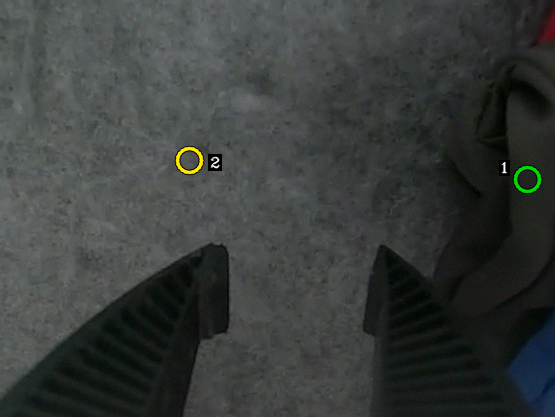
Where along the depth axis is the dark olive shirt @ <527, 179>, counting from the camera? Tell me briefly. Roughly 0.111 metres.
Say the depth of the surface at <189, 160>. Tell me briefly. It's roughly 0.167 metres from the lens.
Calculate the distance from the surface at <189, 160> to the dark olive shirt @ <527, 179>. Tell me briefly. Looks like 0.091 metres.
